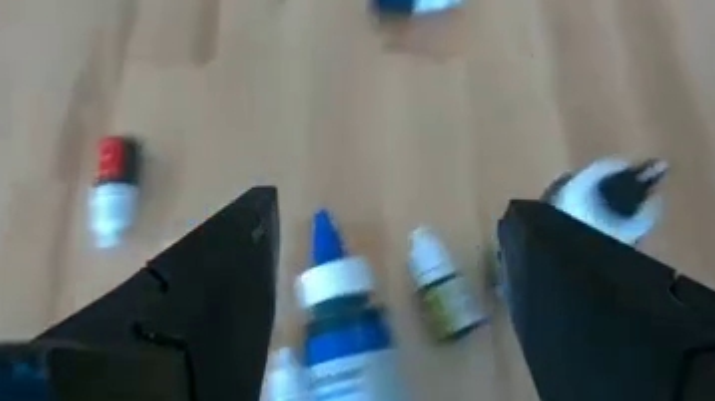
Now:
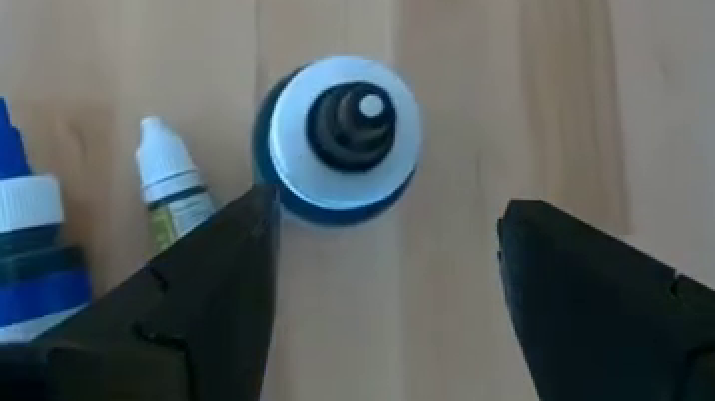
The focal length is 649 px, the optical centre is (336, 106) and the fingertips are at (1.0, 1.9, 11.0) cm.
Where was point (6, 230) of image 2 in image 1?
[341, 295]
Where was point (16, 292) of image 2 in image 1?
[340, 338]
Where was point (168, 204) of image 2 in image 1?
[436, 287]
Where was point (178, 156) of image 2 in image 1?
[443, 251]
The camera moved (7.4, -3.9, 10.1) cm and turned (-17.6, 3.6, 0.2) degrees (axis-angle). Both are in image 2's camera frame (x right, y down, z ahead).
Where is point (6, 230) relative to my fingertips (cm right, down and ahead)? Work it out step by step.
Match in image 1: (341, 295)
Lens distortion: small
With the camera's turn undone = (341, 295) rotated by (17.6, -3.6, -0.2) degrees = (301, 91)
Disparity in x = 301 − 6 = 295 px
Pixels from centre = 301 − 336 = -35 px
Depth = (focal length × move right − pixels from centre × move ahead) ÷ disparity = (649 × 7.4 − (-35) × 10.1) ÷ 295 = (4802.6 − (-353.5)) ÷ 295 = 5156.1 ÷ 295 = 17.5 cm
Right of the camera = (x − centre x) × depth ÷ focal length = (6 − 336) × 17.5 ÷ 649 = -8.9 cm
Down from the camera = (y − centre y) × depth ÷ focal length = (230 − 106) × 17.5 ÷ 649 = 3.3 cm
From the fingertips = (right, down, depth) − fingertips = (-8.9, 3.3, 17.5) − (1.0, 1.9, 11.0) = (-9.9, 1.4, 6.5) cm
Would the fingertips close on that exact spot? no
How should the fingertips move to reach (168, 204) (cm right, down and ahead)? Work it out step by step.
Match in image 1: (436, 287)
Lens distortion: small
With the camera's turn undone = (436, 287) rotated by (17.6, -3.6, -0.2) degrees = (392, 82)
Disparity in x = 392 − 168 = 224 px
Pixels from centre = 392 − 336 = 56 px
Depth = (focal length × move right − pixels from centre × move ahead) ÷ disparity = (649 × 7.4 − 56 × 10.1) ÷ 224 = (4802.6 − 565.6) ÷ 224 = 4237 ÷ 224 = 18.9 cm
Right of the camera = (x − centre x) × depth ÷ focal length = (168 − 336) × 18.9 ÷ 649 = -4.9 cm
Down from the camera = (y − centre y) × depth ÷ focal length = (204 − 106) × 18.9 ÷ 649 = 2.9 cm
From the fingertips = (right, down, depth) − fingertips = (-4.9, 2.9, 18.9) − (1.0, 1.9, 11.0) = (-5.9, 1.0, 7.9) cm
Would the fingertips close on that exact spot? no
